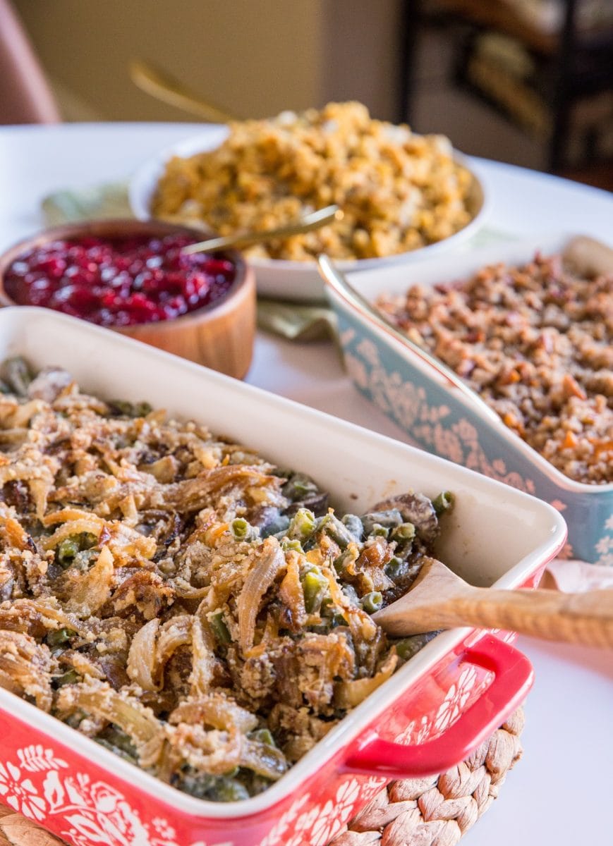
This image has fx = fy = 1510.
**Question:** I'd like to know which is nearer the camera: the cranberry sauce or the casserole dish handle at <462, 727>. Format: JSON
**Answer:** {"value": "casserole dish handle"}

**Question:** I'd like to know which is nearer the camera: the gold serving spoon at <267, 234> or the surface at <350, 567>. Format: JSON
**Answer:** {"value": "surface at <350, 567>"}

**Question:** I'd like to know which is nearer the camera: the surface at <492, 264> or the surface at <202, 513>. Format: JSON
**Answer:** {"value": "surface at <202, 513>"}

